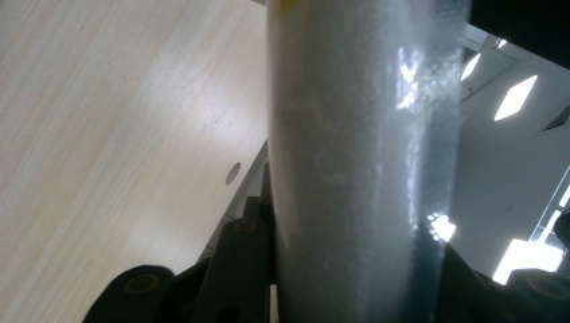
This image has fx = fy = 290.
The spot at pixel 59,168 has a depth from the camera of two hundred eleven millimetres.
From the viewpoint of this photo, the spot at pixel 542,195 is two thousand four hundred seventeen millimetres away.
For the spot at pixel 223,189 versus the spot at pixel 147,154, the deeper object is the spot at pixel 223,189.
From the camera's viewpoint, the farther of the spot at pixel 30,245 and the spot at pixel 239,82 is the spot at pixel 239,82.
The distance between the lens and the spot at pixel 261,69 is four hundred forty-three millimetres.
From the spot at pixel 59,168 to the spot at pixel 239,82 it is two hundred forty-five millimetres.
